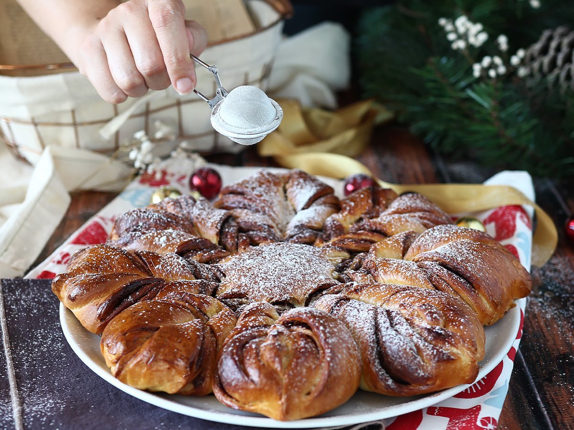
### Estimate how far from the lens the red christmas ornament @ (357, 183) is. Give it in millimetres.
801 millimetres

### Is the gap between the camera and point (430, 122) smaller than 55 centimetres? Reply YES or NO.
NO

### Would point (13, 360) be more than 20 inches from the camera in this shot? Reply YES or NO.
YES

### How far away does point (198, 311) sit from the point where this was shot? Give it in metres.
0.594 metres

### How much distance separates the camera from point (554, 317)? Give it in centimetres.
71.7 centimetres

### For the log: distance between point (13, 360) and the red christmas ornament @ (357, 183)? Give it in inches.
13.0 inches

